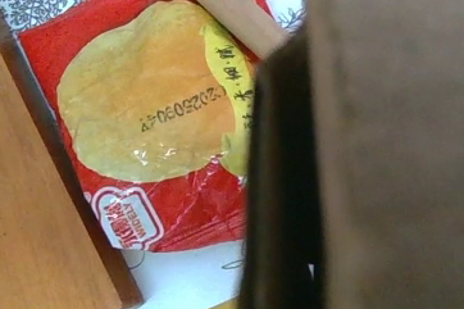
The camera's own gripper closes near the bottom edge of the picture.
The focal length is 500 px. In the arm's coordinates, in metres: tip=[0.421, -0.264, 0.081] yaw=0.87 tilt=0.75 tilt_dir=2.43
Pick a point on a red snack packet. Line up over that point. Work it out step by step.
Red snack packet: at (155, 137)
Going straight down, the gripper lands at: (313, 291)
Gap right in the picture ≈ -0.043 m
Gap up in the picture ≈ 0.042 m
Picture right, in the arm's axes = (cos(yaw), sin(yaw)) = (cos(0.87), sin(0.87)) = (0.645, 0.764)
Picture up, in the arm's axes = (-sin(yaw), cos(yaw)) = (-0.764, 0.645)
Move = gap right × picture right + gap up × picture up = -0.043 × (0.645, 0.764) + 0.042 × (-0.764, 0.645) = (-0.060, -0.006) m
Target = tip + move = (0.421, -0.264) + (-0.060, -0.006) = (0.361, -0.270) m
Distance to move = √((-0.060)² + (-0.006)²) = 0.060 m
Lined up already (within 0.02 m)? 0.060 ≥ 0.02, so no
